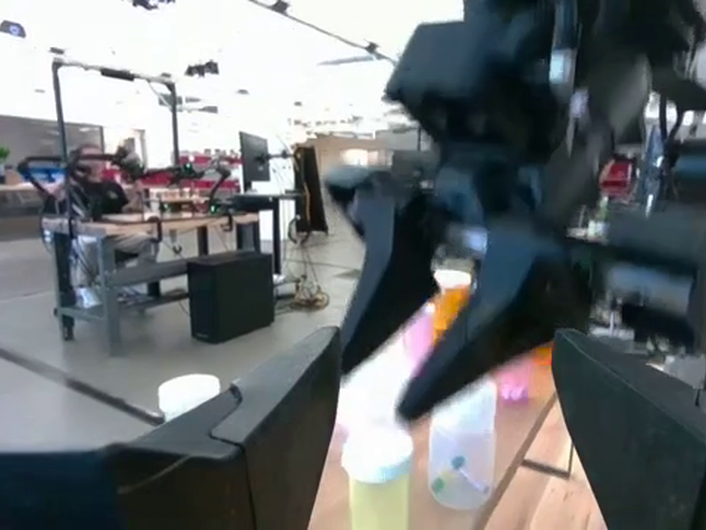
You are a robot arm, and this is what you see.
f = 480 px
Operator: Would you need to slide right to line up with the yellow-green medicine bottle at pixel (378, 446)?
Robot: no
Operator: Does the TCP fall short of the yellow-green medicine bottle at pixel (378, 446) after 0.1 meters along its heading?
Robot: no
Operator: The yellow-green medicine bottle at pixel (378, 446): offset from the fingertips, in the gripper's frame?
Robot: 0.024 meters to the left, 0.078 meters down and 0.060 meters forward
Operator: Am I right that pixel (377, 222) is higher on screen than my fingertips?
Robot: yes
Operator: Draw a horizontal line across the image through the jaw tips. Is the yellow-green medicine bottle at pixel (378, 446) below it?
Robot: yes
